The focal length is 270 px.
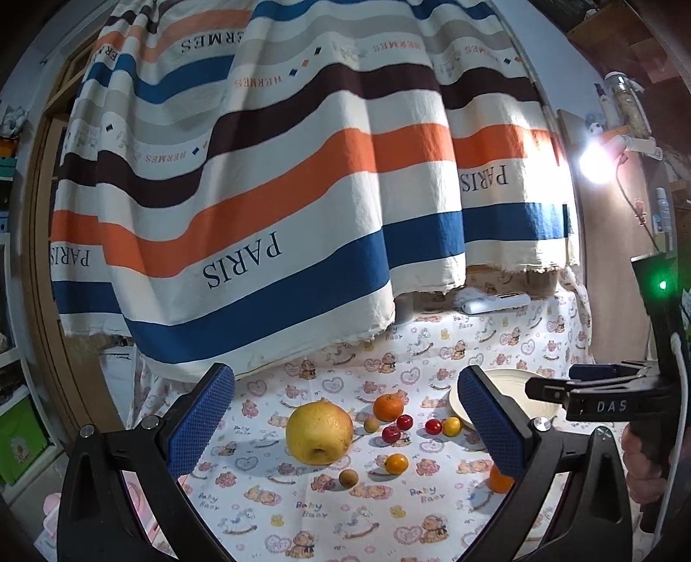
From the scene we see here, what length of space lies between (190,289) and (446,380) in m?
0.46

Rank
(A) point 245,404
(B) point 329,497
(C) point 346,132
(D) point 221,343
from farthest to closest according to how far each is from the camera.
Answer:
(A) point 245,404 → (D) point 221,343 → (C) point 346,132 → (B) point 329,497

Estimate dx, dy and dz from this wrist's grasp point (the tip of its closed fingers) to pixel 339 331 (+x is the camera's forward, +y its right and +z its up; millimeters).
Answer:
(208, -6, -20)

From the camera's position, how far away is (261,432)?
1.253ft

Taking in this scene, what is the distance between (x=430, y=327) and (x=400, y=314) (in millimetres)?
55

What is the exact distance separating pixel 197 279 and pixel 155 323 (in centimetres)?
10.0

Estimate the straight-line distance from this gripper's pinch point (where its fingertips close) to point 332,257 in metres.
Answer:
0.21

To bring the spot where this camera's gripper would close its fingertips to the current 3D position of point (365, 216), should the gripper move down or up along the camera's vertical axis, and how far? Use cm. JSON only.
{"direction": "up", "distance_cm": 12.1}

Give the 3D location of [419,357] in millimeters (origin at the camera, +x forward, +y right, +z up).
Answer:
(429, 129, -117)

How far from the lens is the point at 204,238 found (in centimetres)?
32.9

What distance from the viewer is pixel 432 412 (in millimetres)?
395

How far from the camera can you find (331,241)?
0.33 metres

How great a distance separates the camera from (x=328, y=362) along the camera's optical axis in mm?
421

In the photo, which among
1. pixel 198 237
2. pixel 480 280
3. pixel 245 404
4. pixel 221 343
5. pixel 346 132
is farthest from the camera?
pixel 480 280

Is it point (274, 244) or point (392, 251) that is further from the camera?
point (392, 251)

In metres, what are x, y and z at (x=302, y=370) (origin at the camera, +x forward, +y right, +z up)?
(0.422, -0.068, -0.136)

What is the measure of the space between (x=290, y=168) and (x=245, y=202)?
0.08 metres

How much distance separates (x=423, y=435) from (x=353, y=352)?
0.17m

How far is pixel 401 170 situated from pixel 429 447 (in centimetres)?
39.9

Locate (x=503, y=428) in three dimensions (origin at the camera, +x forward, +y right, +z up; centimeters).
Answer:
(6.4, 5.0, -4.4)

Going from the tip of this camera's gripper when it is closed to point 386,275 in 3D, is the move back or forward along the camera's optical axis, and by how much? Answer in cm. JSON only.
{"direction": "forward", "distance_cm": 19.5}

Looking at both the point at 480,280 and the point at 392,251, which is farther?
the point at 480,280

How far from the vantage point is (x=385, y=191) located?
371 millimetres

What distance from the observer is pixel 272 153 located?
0.35m

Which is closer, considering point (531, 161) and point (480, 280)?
point (531, 161)

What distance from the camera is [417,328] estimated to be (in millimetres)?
426

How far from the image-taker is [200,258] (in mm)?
332
